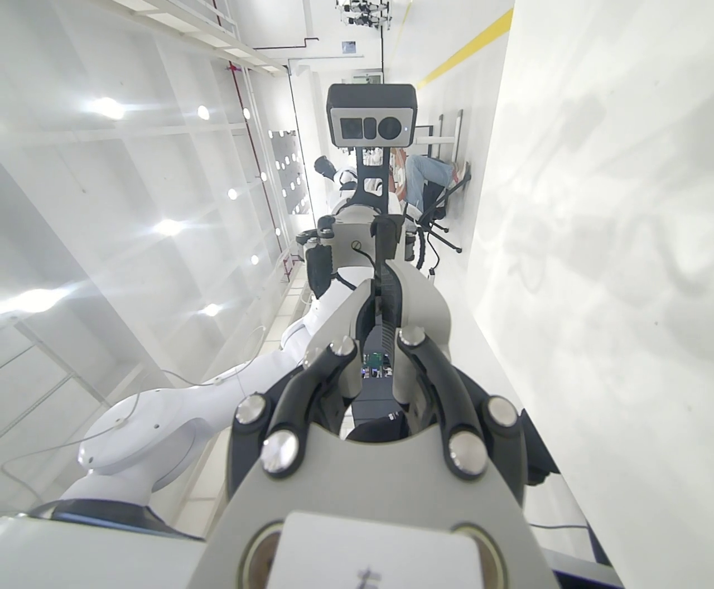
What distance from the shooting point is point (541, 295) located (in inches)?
10.40

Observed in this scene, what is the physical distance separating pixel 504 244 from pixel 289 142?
22.773ft

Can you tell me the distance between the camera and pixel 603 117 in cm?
19.0

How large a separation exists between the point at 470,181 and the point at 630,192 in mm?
2070

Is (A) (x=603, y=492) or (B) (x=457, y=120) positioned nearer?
(A) (x=603, y=492)

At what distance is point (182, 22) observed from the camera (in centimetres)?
379.9

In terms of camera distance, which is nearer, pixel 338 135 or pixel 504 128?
pixel 338 135

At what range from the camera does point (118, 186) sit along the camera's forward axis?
3228 millimetres

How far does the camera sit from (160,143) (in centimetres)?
372.5

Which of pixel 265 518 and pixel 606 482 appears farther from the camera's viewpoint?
pixel 606 482

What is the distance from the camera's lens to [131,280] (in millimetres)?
3365

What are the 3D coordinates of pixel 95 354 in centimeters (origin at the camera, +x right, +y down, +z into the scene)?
(-359.7, 100.2, 315.0)

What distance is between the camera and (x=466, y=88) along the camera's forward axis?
6.747 ft

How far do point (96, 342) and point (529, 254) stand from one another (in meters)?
4.836

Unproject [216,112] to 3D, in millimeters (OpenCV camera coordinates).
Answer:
(-3106, -3120, 4751)

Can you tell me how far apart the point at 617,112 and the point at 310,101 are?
277.93 inches

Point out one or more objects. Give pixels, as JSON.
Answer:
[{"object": "ribbed black zip tie", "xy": [385, 328]}]

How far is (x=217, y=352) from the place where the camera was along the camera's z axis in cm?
475.3
